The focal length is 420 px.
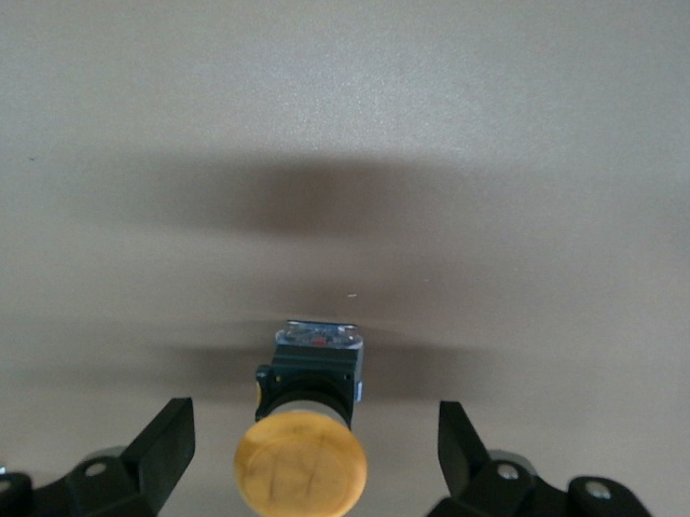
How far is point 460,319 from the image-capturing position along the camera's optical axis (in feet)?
0.617

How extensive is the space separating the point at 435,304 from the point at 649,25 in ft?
0.451

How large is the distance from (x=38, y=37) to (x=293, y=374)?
164 mm

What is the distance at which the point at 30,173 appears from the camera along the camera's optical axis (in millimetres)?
174

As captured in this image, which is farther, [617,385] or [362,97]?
[617,385]

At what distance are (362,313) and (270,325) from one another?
1.66 inches

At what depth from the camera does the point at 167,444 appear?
0.125 metres

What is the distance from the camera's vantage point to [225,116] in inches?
6.62

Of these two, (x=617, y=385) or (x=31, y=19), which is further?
(x=617, y=385)

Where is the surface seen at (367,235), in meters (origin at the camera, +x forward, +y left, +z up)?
(0.179, -0.008, 0.011)

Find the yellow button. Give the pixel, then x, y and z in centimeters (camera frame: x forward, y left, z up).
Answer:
[302, 464], at (11.7, 1.3, -5.8)

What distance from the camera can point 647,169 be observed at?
6.79 inches

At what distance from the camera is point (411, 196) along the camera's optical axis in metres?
0.176

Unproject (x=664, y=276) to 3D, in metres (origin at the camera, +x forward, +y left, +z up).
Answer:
(0.183, -0.141, -0.007)

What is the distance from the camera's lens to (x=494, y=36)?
0.528 ft

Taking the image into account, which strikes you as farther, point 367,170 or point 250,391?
point 250,391

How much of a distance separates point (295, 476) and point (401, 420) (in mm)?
93

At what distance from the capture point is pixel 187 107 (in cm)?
16.7
